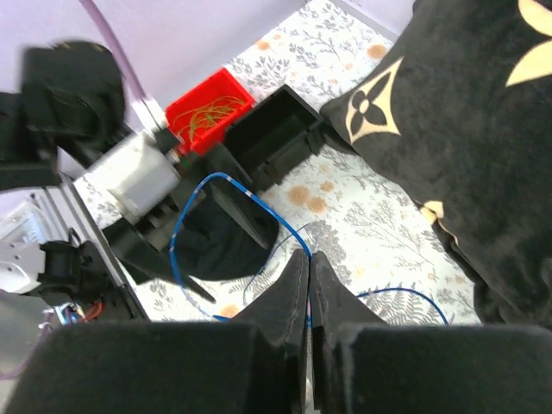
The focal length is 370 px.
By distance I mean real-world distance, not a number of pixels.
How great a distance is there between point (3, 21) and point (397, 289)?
2.454 feet

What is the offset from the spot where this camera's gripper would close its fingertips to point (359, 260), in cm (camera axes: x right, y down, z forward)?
(12.2, 6.6, 44.9)

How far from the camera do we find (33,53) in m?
0.30

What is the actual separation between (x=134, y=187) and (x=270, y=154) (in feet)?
1.55

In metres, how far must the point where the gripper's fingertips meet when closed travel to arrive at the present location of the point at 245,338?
0.12

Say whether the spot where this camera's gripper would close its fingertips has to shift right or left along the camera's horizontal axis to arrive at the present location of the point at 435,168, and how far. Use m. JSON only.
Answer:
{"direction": "right", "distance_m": 0.193}

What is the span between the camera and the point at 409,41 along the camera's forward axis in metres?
0.50

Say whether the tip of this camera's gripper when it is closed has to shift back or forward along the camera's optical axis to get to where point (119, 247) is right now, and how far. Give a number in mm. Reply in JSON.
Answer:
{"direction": "forward", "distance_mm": 159}

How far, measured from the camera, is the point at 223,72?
2.426 feet

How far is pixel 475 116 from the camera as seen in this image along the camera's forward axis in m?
0.41

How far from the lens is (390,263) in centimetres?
58.0

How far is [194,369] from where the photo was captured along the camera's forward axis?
32 mm

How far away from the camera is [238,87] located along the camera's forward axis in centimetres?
71.6

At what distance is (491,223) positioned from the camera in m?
0.42

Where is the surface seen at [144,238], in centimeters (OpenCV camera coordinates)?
(-10.7, 2.6, 31.9)

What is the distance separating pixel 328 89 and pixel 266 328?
736 mm

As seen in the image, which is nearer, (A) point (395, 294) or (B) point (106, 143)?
(B) point (106, 143)

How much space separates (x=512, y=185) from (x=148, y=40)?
71.9 cm

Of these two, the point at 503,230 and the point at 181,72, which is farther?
the point at 181,72

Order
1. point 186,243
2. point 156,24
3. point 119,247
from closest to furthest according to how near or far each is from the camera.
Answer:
point 119,247 < point 186,243 < point 156,24

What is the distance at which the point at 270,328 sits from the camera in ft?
0.24

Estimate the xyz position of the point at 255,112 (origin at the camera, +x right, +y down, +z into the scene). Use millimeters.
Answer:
(-35, -171, 684)

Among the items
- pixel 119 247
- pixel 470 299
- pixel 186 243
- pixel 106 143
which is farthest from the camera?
pixel 186 243

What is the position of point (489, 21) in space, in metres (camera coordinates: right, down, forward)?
(0.256, -0.222, 0.422)

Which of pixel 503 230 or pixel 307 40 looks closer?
pixel 503 230

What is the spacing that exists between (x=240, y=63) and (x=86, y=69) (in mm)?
594

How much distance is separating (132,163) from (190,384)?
0.25 metres
